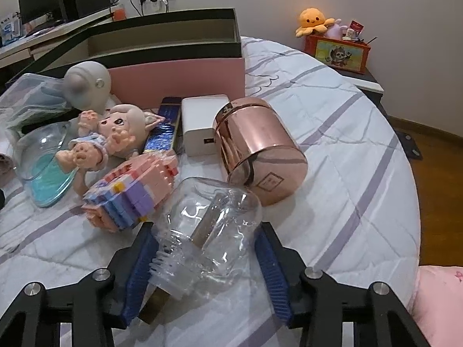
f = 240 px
<question>The rose-gold canister, length end to end?</question>
<answer>About 2.5 inches.</answer>
<question>Okay, the rose-gold canister versus the shallow pink-sided box: which one's closer to the camera?</question>
<answer>The rose-gold canister, by the look of it.</answer>
